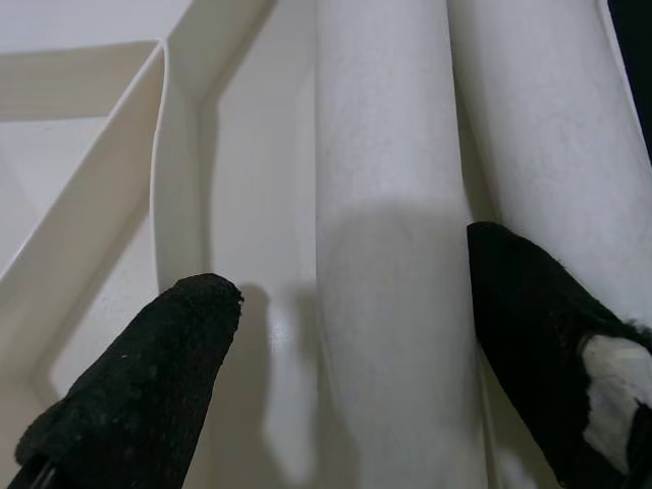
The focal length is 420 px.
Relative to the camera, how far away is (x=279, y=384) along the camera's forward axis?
0.12 metres

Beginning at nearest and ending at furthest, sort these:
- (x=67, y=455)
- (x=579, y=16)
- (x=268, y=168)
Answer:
(x=67, y=455) → (x=579, y=16) → (x=268, y=168)

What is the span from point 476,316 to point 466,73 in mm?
64

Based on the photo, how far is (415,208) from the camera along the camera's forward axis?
8.1 cm

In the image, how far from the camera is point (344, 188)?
3.38 inches

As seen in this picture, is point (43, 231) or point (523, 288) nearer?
point (523, 288)

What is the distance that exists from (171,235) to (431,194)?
0.07m

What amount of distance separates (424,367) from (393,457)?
0.63 inches

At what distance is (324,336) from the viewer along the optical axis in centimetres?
8.2

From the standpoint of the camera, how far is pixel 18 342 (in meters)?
0.12

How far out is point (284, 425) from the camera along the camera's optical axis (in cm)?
11.4

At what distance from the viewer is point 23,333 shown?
122 millimetres

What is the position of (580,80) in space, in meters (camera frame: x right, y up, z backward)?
(0.055, 0.038, -0.090)

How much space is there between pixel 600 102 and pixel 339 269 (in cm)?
6.7

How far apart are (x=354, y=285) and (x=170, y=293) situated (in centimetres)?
3.7

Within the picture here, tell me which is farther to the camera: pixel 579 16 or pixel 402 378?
pixel 579 16

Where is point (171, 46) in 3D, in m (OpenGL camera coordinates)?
(-0.049, 0.063, -0.125)

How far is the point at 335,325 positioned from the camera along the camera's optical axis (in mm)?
80

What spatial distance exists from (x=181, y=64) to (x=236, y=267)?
6.6 centimetres

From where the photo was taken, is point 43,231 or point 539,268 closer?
point 539,268

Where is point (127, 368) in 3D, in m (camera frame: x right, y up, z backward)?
(-0.030, -0.017, -0.062)

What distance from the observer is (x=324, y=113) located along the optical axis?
9.4cm

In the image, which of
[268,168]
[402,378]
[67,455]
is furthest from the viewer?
[268,168]
